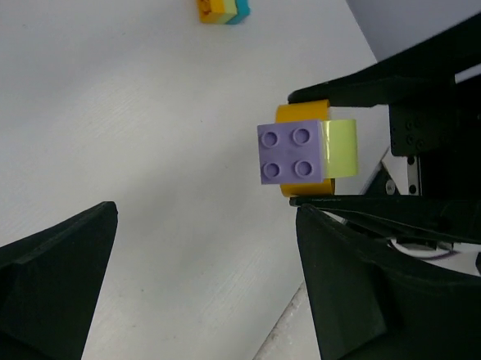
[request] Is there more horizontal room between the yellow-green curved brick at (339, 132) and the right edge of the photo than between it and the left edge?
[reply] No.
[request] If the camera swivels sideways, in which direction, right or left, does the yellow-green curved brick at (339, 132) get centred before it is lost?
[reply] Right.
